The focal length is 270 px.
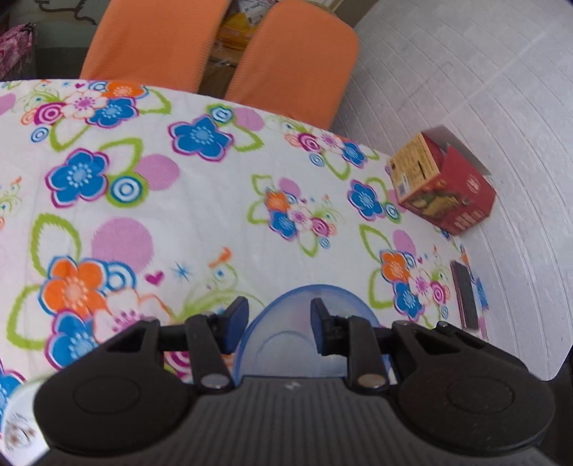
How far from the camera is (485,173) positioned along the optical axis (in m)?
0.51

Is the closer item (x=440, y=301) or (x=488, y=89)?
(x=440, y=301)

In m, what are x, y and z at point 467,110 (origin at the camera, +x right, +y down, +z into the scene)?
(0.476, -0.354, 0.564)

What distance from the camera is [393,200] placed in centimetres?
49.4

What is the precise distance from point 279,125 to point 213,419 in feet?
1.44

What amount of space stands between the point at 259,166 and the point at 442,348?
31.9cm

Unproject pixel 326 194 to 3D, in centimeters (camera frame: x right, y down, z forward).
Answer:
(4.6, -6.5, 39.4)

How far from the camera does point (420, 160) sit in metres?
0.46

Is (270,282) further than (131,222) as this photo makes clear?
Yes

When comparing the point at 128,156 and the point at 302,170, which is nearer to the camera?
the point at 128,156

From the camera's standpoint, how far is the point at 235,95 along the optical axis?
2.359ft

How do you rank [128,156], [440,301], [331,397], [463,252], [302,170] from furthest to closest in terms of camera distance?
[463,252]
[440,301]
[302,170]
[128,156]
[331,397]

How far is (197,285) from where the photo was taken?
23.7 centimetres

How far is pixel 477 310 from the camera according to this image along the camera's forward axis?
1.611 feet

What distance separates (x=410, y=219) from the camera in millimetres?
496

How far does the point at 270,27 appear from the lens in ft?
1.97

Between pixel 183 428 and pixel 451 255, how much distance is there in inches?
24.39

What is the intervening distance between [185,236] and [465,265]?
1.953ft

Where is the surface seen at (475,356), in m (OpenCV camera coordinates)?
(0.054, 0.036, 0.061)

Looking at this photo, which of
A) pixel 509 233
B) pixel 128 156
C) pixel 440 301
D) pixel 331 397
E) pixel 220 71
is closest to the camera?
pixel 331 397

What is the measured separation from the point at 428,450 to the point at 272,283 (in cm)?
25.0

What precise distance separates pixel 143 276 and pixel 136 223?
56 mm

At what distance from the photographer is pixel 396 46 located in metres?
0.77
